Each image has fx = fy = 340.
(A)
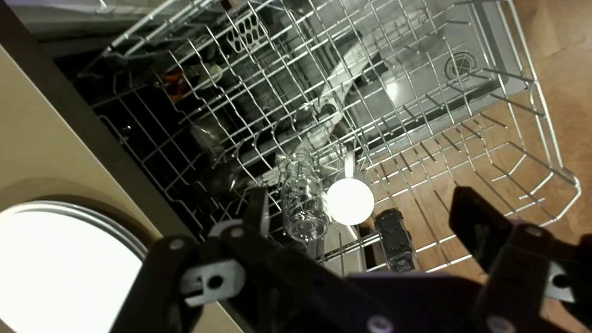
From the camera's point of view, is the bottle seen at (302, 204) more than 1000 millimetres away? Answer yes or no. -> No
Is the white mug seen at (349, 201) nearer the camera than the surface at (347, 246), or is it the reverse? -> The white mug seen at (349, 201)
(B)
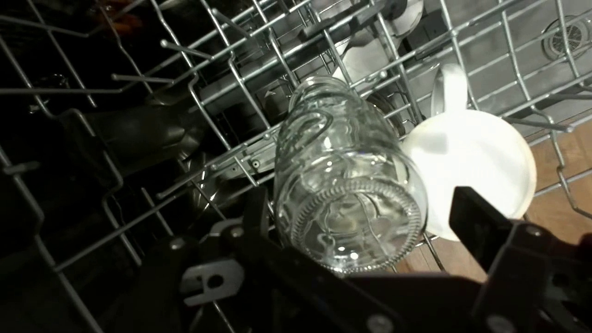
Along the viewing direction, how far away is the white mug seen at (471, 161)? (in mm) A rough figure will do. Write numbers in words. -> Two hundred five millimetres
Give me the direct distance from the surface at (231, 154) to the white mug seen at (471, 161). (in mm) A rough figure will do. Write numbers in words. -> One hundred eighty-one millimetres
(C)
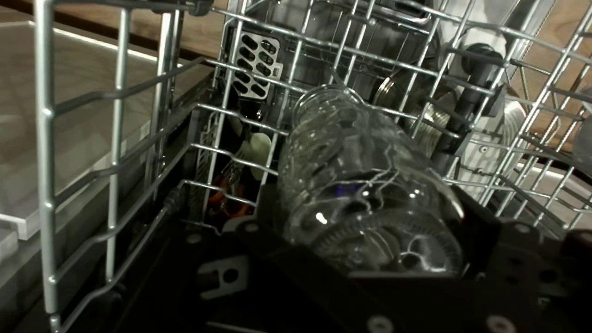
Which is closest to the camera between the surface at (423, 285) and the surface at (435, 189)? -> The surface at (423, 285)
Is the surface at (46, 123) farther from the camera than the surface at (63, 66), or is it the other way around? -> The surface at (63, 66)
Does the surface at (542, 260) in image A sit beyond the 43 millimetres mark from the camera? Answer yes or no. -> Yes
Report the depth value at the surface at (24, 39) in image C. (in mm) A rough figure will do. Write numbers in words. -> Five hundred eighty-two millimetres
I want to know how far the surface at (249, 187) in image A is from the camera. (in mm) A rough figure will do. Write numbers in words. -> Six hundred eighty-four millimetres
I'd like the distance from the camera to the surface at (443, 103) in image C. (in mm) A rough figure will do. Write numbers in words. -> Three hundred eleven millimetres
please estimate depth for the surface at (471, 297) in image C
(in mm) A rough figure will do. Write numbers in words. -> Eighty-seven millimetres
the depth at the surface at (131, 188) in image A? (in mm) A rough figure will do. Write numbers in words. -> Three hundred forty-four millimetres
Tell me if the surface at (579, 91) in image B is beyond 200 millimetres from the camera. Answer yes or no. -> Yes
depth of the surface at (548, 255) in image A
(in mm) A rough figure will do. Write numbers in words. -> One hundred five millimetres
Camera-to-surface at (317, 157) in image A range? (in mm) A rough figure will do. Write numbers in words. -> Six hundred forty-four millimetres
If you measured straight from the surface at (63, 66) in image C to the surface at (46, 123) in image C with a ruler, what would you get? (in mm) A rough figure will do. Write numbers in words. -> Four hundred ninety-two millimetres
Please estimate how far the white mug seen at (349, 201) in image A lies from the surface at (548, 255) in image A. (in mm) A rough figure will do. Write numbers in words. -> Four hundred sixty-six millimetres
